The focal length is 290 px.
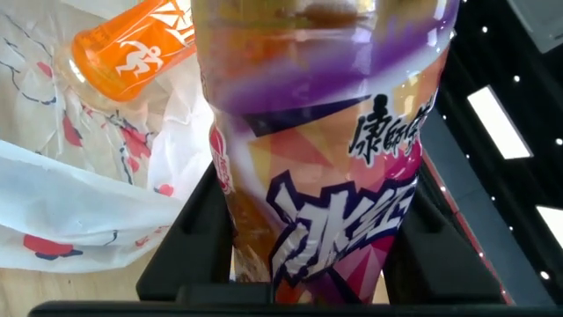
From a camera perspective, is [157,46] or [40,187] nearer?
[40,187]

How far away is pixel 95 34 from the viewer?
0.240m

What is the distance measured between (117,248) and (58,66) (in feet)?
0.549

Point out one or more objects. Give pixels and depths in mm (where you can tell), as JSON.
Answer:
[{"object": "tea bottle", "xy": [325, 150]}, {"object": "bag", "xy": [78, 186], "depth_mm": 154}]

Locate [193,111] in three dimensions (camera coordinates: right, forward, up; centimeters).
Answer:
(-10.1, 34.5, 5.9)

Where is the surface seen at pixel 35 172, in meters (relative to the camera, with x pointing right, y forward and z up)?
(-0.114, 0.137, -0.005)

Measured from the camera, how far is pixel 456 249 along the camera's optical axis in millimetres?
75

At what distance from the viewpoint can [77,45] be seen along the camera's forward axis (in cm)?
24.1

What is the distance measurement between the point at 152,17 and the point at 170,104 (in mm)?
116

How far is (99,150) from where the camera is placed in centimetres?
24.0

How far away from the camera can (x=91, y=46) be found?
0.239 m

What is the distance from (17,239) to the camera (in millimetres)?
134

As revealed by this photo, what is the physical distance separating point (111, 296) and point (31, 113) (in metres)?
0.132

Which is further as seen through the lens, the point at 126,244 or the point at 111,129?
the point at 111,129

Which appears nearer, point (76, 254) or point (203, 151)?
point (76, 254)

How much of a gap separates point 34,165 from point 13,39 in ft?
0.469

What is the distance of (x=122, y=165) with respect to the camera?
0.256 metres

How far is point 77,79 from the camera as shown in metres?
0.243
